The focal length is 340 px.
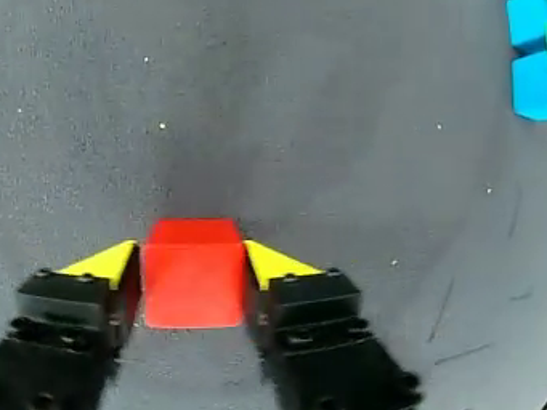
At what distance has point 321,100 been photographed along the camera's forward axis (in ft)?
0.416

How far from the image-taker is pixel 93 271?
0.259 ft

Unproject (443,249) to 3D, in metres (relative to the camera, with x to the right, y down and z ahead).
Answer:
(0.084, 0.026, 0.153)

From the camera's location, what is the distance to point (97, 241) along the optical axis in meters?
0.120

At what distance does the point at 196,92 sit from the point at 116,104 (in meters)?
0.031

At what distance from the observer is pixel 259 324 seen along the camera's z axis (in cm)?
8.3

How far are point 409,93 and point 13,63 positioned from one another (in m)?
0.170

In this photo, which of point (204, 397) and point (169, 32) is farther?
point (204, 397)

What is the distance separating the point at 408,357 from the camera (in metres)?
0.163

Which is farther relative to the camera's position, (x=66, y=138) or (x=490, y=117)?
(x=490, y=117)

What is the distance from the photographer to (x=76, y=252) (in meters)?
0.119

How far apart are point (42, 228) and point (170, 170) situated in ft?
0.197

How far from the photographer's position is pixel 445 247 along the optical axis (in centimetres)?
15.3

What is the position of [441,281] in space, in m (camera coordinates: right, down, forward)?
(0.087, 0.043, 0.157)

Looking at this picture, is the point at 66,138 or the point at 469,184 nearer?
the point at 66,138

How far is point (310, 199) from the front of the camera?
5.23 inches

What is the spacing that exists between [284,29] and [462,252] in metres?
0.139
